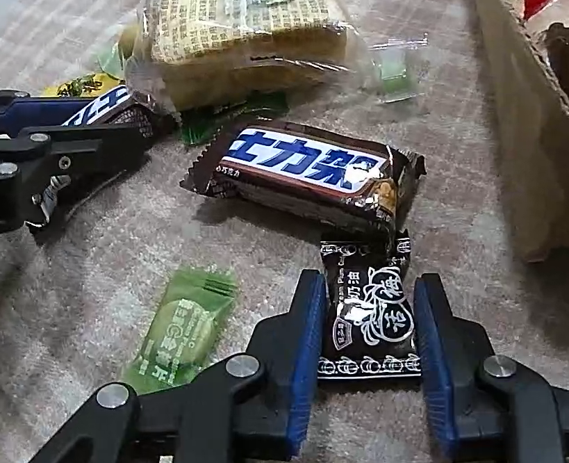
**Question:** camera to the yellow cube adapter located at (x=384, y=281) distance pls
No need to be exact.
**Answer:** I can't find the yellow cube adapter in this picture.

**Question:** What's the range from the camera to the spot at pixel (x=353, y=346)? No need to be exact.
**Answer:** That's 0.11 meters.

